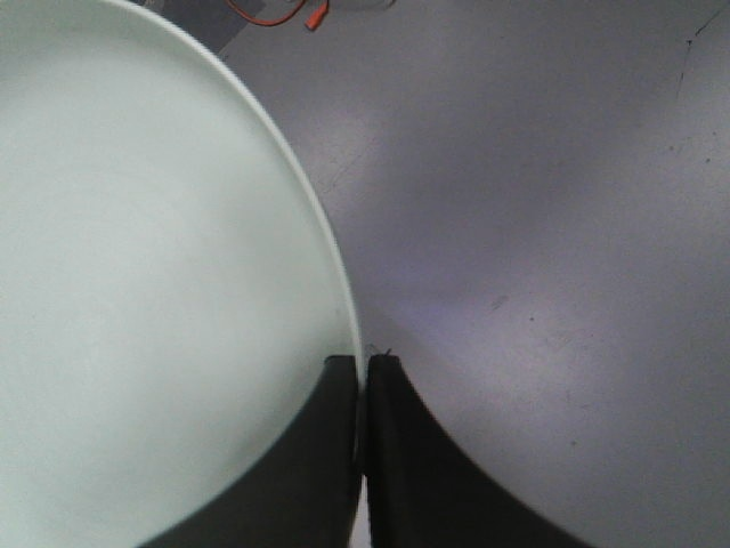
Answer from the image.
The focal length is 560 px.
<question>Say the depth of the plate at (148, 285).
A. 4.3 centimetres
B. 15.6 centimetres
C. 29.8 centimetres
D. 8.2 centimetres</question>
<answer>B</answer>
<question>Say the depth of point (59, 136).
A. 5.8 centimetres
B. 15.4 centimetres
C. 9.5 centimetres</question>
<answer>B</answer>
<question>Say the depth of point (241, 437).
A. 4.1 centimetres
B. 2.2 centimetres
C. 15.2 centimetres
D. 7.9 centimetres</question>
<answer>C</answer>
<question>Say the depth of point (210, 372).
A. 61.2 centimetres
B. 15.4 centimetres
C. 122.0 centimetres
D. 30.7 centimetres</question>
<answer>B</answer>
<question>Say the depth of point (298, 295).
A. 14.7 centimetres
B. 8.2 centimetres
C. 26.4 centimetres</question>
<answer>A</answer>
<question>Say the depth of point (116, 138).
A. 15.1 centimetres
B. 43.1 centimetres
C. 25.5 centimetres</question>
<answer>A</answer>
